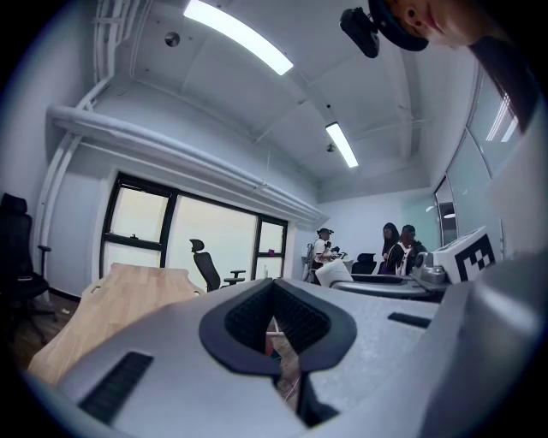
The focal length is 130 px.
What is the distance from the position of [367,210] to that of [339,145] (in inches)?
74.02

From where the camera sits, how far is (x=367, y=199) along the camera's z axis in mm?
2848

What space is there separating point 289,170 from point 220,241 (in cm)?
227.0

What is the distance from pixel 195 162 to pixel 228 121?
46.86 inches

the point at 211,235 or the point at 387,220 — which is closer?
the point at 211,235

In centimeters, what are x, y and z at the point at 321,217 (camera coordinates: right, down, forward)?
(135.6, 2.8, 352.1)

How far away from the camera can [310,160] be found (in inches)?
121.24

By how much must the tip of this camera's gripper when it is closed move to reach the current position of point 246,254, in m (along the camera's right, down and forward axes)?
(-0.568, 0.720, 2.428)

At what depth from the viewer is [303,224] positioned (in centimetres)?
349.0

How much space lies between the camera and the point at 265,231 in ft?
9.620

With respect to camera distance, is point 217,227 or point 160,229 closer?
point 160,229

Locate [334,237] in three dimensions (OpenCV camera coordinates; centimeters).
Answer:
(165.7, 56.6, 330.4)

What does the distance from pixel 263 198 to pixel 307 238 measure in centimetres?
188.0

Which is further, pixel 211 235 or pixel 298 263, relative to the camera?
pixel 298 263

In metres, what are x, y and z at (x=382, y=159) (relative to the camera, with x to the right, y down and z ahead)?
(2.789, -1.473, 2.569)

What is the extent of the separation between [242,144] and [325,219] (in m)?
2.914

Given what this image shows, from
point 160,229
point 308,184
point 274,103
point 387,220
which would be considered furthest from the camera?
point 308,184

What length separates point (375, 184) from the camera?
274.8 cm

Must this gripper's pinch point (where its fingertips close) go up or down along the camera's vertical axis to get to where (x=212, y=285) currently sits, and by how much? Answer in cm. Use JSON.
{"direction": "down", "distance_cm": 82.8}

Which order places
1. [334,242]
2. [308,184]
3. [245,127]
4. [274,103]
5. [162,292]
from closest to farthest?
[162,292] < [274,103] < [245,127] < [334,242] < [308,184]

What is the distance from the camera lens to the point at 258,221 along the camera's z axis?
2773mm

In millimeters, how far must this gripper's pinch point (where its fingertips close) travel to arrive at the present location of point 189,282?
1159

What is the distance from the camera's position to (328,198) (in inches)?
145.64

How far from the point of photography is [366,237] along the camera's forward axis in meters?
2.698

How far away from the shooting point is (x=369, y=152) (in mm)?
2479

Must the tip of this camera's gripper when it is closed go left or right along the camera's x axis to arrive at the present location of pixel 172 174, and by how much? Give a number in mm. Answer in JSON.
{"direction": "left", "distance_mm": 1371}

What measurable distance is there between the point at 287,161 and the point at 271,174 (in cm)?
79.1
